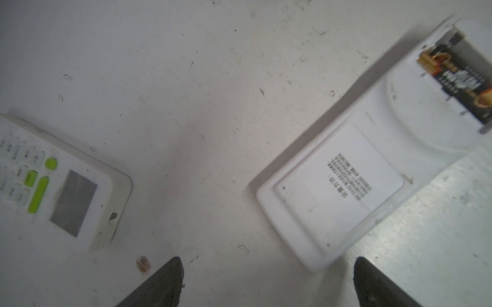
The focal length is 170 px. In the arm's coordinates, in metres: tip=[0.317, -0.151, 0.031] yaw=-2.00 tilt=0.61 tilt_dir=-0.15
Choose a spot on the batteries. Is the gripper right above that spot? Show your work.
Batteries: at (458, 79)
Where the gripper would land: (267, 255)
Error right in the picture ≈ 0.098 m
Error up in the picture ≈ 0.089 m
Picture right, in the arm's axes = (cos(yaw), sin(yaw)) = (cos(-2.00), sin(-2.00)) = (-0.416, -0.909)
Picture up, in the arm's axes = (-sin(yaw), cos(yaw)) = (0.909, -0.416)
Move = error right × picture right + error up × picture up = 0.098 × (-0.416, -0.909) + 0.089 × (0.909, -0.416) = (0.040, -0.126) m
Goal = tip + move = (0.317, -0.151) + (0.040, -0.126) = (0.357, -0.277) m
Length of the move = √(0.040² + (-0.126)²) = 0.132 m
Lined up (within 0.02 m)? 0.132 ≥ 0.02, so no
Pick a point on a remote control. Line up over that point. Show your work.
Remote control: at (343, 186)
Where the gripper would land: (267, 255)
Error right in the picture ≈ 0.043 m
Error up in the picture ≈ 0.041 m
Picture right, in the arm's axes = (cos(yaw), sin(yaw)) = (cos(-2.00), sin(-2.00)) = (-0.416, -0.909)
Picture up, in the arm's axes = (-sin(yaw), cos(yaw)) = (0.909, -0.416)
Move = error right × picture right + error up × picture up = 0.043 × (-0.416, -0.909) + 0.041 × (0.909, -0.416) = (0.019, -0.056) m
Goal = tip + move = (0.317, -0.151) + (0.019, -0.056) = (0.336, -0.207) m
Length of the move = √(0.019² + (-0.056)²) = 0.059 m
Already lined up (within 0.02 m)? 0.059 ≥ 0.02, so no
